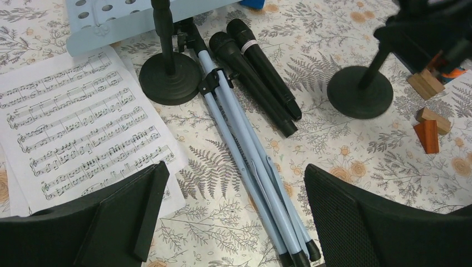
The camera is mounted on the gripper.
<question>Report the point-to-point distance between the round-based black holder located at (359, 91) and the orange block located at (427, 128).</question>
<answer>around 0.174 m</answer>
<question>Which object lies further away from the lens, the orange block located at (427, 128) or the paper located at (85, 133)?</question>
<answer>the orange block</answer>
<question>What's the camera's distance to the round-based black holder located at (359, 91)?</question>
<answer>around 0.413 m</answer>
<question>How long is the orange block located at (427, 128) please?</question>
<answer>around 0.063 m</answer>
